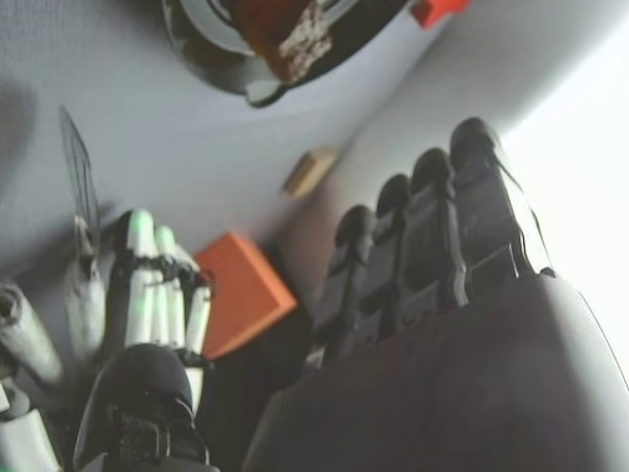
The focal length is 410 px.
[INFO] depth at the spot at (306, 195) (centimeters): 52.5
[INFO] Euclidean the spot at (291, 33)–the spot at (336, 1) (centimeters): 7.8
[INFO] distance the spot at (617, 46) to the spot at (256, 84) (centimeters): 29.0
[INFO] the spot at (256, 84) depth value (centimeters): 23.9
[INFO] depth offset the spot at (617, 46) relative to the spot at (336, 1) (centimeters): 6.7
[INFO] the spot at (521, 20) depth estimate (centimeters): 34.7
[INFO] Euclidean distance the spot at (607, 118) to the spot at (521, 20) (centimeters): 11.0
[INFO] depth at the spot at (291, 33) (centimeters): 19.3
